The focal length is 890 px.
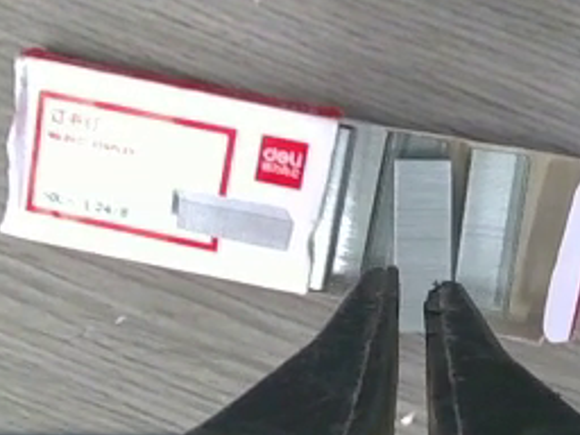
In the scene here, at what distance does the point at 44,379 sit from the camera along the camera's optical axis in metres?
0.219

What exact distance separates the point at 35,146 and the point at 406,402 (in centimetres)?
9.9

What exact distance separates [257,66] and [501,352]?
106 millimetres

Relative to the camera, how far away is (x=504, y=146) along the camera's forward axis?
0.615 feet

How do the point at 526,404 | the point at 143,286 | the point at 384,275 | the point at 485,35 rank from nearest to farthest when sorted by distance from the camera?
the point at 526,404 → the point at 384,275 → the point at 485,35 → the point at 143,286

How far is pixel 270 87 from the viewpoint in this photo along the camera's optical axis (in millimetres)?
195

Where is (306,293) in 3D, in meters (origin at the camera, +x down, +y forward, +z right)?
(0.017, 0.203, 0.004)

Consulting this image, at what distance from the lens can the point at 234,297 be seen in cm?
20.6

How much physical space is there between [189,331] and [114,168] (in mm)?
43

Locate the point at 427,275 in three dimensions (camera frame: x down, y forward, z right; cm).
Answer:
(1.2, 19.1, 3.0)

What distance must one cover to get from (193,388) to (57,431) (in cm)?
3.5

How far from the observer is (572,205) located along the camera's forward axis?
0.613ft

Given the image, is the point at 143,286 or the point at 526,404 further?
the point at 143,286

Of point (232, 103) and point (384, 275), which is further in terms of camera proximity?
point (232, 103)

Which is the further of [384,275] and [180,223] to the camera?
[180,223]

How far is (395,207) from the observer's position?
0.189 metres

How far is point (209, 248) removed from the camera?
0.630ft

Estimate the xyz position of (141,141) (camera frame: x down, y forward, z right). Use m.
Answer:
(-0.016, 0.190, -0.030)

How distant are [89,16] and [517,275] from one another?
109mm

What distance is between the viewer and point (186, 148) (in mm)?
189

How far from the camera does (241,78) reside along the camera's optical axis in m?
0.195

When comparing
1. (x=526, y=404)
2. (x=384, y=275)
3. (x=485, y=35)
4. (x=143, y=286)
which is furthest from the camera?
(x=143, y=286)
